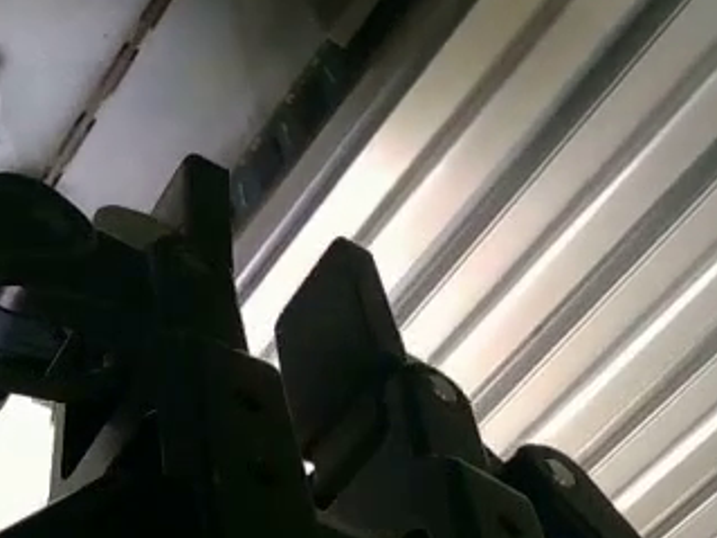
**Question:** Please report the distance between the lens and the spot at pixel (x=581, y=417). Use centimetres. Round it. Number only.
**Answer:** 26

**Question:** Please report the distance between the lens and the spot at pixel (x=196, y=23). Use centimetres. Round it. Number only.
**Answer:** 18

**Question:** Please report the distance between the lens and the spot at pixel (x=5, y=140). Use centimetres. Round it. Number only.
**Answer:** 19

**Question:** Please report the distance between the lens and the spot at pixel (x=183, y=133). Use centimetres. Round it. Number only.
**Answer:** 19

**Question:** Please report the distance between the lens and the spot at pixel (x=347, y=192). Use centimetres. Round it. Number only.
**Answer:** 22

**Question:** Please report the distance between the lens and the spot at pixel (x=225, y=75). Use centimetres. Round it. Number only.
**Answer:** 19

